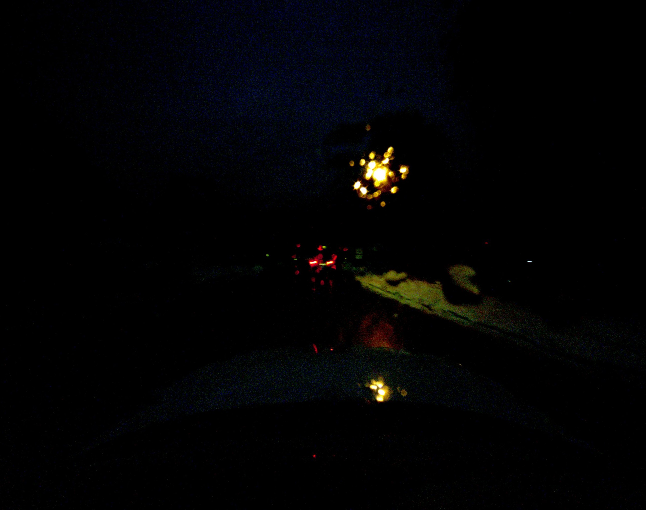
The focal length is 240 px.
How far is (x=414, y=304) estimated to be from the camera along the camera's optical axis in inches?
284

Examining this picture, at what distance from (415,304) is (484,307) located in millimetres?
1753

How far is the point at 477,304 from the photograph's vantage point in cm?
654

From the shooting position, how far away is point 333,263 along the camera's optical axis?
59.8 feet

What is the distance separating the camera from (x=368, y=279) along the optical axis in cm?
1455

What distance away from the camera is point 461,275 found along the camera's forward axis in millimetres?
9323

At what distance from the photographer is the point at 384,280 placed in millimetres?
12881

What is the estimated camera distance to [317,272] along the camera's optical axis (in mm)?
18128

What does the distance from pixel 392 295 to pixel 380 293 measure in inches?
27.9

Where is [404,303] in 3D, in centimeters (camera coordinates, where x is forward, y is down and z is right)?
(761, 157, 243)

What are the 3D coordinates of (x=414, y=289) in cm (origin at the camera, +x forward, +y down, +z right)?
(915, 136, 331)

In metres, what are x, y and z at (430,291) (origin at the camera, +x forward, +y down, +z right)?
(8.85, 1.36, 3.76)

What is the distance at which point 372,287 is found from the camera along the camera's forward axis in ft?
36.0

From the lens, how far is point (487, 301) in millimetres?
6648
